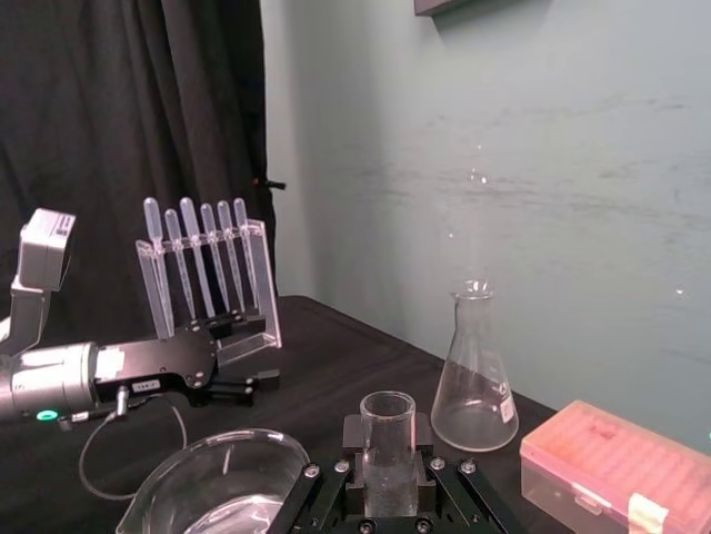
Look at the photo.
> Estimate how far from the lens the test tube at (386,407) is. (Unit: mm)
154 millimetres
